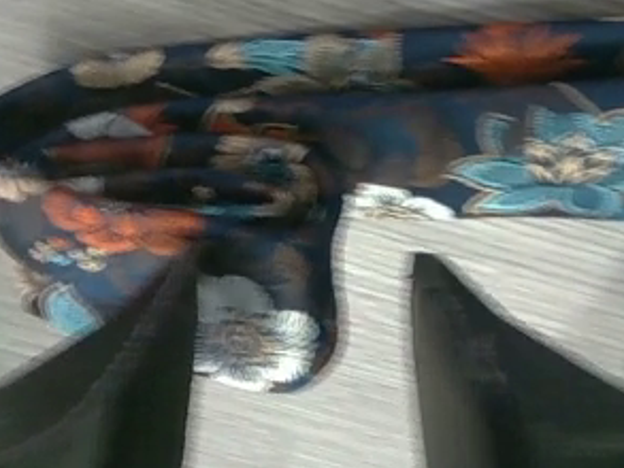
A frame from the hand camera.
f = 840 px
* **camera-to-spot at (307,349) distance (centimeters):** 14.9
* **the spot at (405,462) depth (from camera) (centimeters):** 26.4
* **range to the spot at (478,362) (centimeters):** 9.4
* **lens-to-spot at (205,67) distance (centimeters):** 16.0
